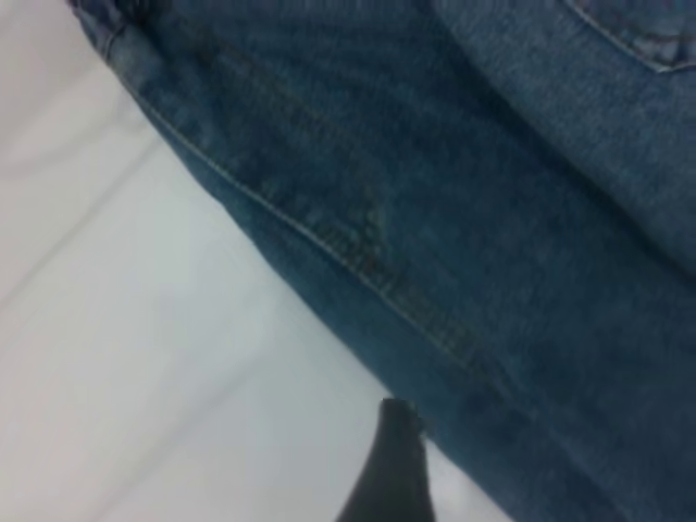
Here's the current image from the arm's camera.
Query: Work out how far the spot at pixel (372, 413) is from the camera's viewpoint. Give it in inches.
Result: 10.6
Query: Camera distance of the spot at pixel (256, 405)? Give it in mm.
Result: 285
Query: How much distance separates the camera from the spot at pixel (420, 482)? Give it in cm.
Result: 9.4
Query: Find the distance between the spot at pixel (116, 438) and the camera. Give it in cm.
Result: 29.9
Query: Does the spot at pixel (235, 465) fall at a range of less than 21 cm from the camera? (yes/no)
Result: No
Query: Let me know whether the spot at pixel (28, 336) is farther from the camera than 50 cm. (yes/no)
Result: No
